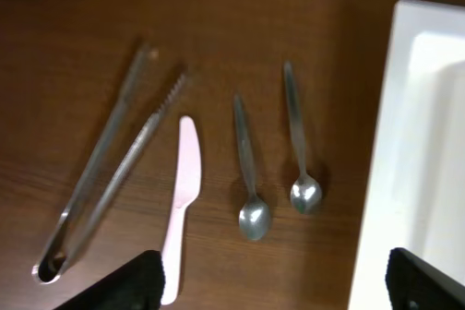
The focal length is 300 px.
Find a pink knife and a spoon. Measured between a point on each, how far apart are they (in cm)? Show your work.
Pink knife: at (187, 183), depth ≈ 27.2 cm
Spoon: at (304, 196), depth ≈ 27.1 cm
Offset across the image ≈ 10.7 cm
Depth offset = 27.2 - 27.1 = 0.1 cm
Straight-line distance = √(offset across the image² + depth offset²) = √(10.7² + 0.1²) = 10.7 cm
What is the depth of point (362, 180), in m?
0.275
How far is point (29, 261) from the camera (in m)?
0.277
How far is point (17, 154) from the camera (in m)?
0.269
